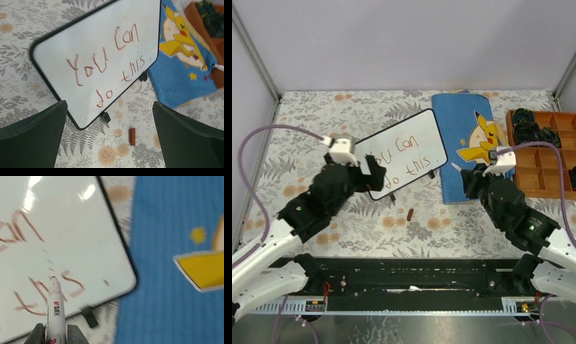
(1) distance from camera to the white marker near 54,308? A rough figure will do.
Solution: 6 inches
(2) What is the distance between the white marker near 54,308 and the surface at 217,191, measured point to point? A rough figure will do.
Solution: 15 inches
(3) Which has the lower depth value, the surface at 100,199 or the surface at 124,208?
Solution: the surface at 100,199
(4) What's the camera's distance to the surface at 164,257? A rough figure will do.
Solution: 17 inches
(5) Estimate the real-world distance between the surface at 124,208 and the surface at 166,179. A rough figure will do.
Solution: 3 inches
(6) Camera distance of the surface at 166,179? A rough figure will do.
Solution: 20 inches
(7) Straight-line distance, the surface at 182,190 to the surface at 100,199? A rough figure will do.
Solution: 8 inches
